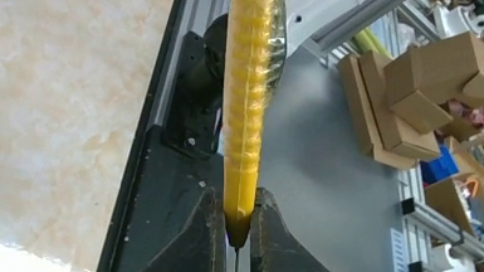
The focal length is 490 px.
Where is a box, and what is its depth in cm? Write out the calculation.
Position in the image: (400, 137)
Edges: (360, 58), (420, 159)
Size in pixels = √((420 − 360)² + (159 − 58)²) = 117 px
Real size ≈ 22.1 cm
Distance from the camera = focal length × real size ÷ size in pixels = 490 × 22.1 ÷ 117 = 92.6 cm
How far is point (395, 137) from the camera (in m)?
0.859
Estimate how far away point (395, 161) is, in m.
0.888
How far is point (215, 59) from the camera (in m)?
0.574
